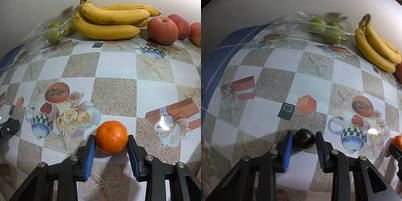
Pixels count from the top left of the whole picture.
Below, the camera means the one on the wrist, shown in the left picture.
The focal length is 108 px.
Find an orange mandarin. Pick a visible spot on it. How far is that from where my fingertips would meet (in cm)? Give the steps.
Where the fingertips would meet: at (111, 140), depth ≈ 12.9 cm
Orange mandarin: at (111, 135), depth ≈ 10.3 cm
Forward = object depth − fingertip depth = 10.3 − 12.9 = -2.6 cm
Right of the fingertips ≈ 0.1 cm
Down from the fingertips ≈ -1.2 cm
Straight-line distance = √(forward² + right² + down²) = √((-2.6)² + 0.1² + (-1.2)²) = 2.9 cm
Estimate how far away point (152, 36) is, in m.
0.18
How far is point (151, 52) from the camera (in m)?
0.18
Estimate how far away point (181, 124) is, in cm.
12.8
